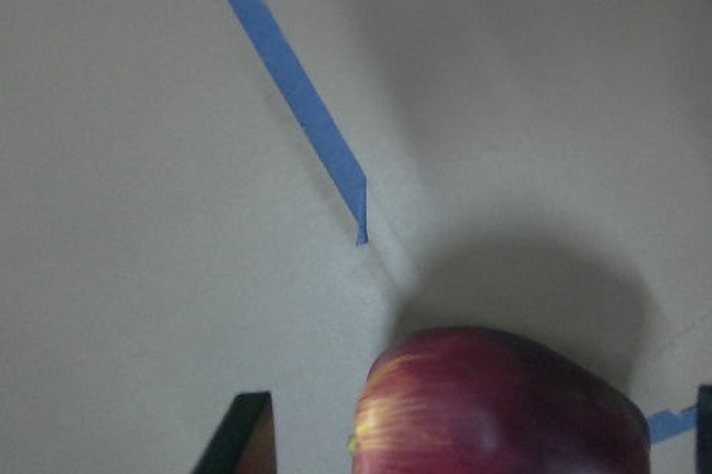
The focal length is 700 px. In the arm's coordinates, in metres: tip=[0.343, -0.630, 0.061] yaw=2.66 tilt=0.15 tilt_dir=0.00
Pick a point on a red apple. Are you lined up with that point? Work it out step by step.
Red apple: at (477, 422)
Spot straight below the gripper: (488, 335)
Offset right in the picture: about -0.001 m
Offset up in the picture: about -0.009 m
Picture right, in the arm's axes = (cos(yaw), sin(yaw)) = (cos(2.66), sin(2.66)) = (-0.886, 0.463)
Picture up, in the arm's axes = (-sin(yaw), cos(yaw)) = (-0.463, -0.886)
Move = offset right * picture right + offset up * picture up = -0.001 * (-0.886, 0.463) + (-0.009) * (-0.463, -0.886) = (0.005, 0.008) m
New position = tip + move = (0.343, -0.630) + (0.005, 0.008) = (0.348, -0.622) m
Length of the move = sqrt(0.005^2 + 0.008^2) = 0.009 m
Lined up (within 0.02 m)? 0.009 < 0.02, so yes
